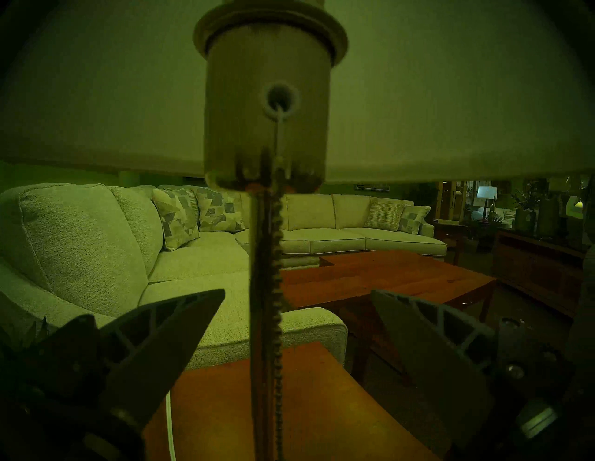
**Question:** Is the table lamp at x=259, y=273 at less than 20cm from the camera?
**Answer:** yes

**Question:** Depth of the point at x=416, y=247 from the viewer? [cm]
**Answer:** Roughly 233.5cm from the viewpoint.

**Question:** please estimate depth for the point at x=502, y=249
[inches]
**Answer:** Estimated at 93.6in.

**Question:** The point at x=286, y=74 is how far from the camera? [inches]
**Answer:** It's 2.5in away.

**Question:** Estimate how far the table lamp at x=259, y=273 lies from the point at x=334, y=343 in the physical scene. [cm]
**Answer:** It's about 52.9cm.

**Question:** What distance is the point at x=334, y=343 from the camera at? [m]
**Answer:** Roughly 0.537m from the viewpoint.

